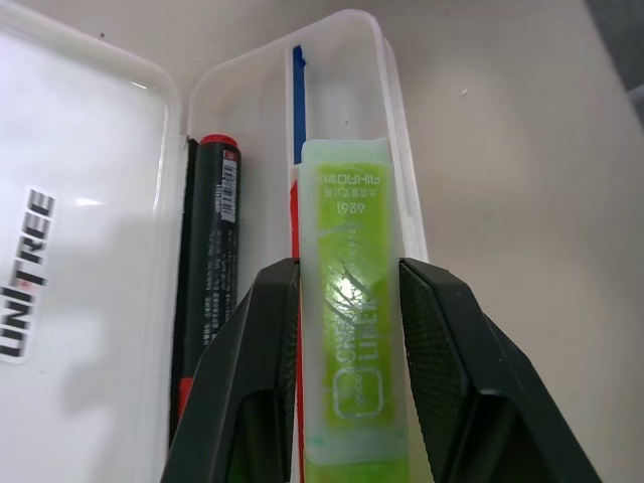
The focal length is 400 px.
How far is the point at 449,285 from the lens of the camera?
78 mm

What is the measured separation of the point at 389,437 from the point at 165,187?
14.4 centimetres

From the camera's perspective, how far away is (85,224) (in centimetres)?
14.8

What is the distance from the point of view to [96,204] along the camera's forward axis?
0.504 ft

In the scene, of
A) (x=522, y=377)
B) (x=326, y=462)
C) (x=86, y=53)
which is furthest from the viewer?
(x=86, y=53)

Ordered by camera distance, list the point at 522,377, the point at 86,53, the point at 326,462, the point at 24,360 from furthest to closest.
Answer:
1. the point at 86,53
2. the point at 24,360
3. the point at 326,462
4. the point at 522,377

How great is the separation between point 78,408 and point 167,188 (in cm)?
9.5

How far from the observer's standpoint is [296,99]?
0.616ft

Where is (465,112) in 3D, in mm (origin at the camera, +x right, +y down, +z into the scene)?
(61, -56, 168)

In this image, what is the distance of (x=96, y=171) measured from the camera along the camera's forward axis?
0.157 metres

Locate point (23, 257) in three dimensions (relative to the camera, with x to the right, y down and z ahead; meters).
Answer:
(-0.098, 0.005, 0.130)

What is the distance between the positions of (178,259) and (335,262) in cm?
10.1

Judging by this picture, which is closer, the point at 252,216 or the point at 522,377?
the point at 522,377

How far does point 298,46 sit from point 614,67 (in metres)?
0.139

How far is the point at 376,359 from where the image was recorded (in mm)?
90

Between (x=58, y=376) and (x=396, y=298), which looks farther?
(x=58, y=376)

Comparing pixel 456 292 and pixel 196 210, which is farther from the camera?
pixel 196 210

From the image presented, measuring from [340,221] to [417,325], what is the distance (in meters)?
0.031

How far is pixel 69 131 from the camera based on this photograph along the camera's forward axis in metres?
0.152

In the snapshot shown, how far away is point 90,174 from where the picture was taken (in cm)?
15.4

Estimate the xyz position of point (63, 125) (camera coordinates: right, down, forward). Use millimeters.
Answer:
(-98, -45, 151)

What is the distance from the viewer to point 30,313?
128mm

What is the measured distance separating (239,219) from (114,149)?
6.0cm
